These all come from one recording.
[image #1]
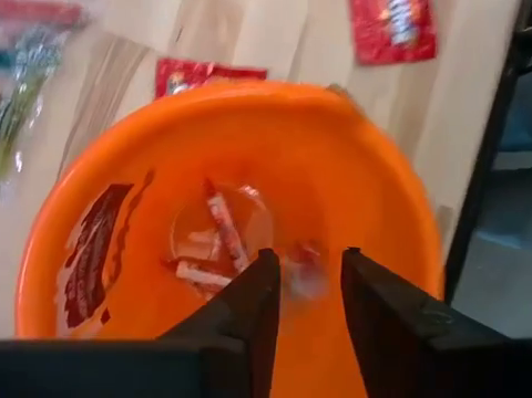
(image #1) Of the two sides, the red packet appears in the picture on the right.
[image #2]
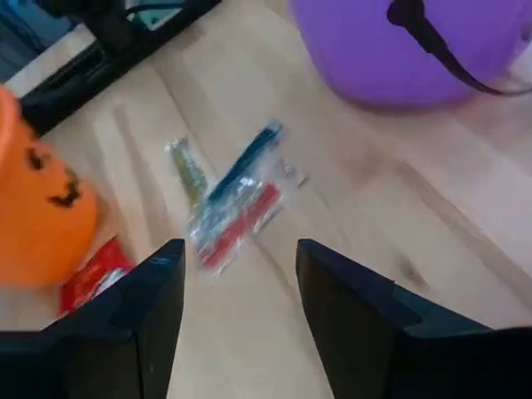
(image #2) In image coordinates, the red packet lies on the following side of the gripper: left.
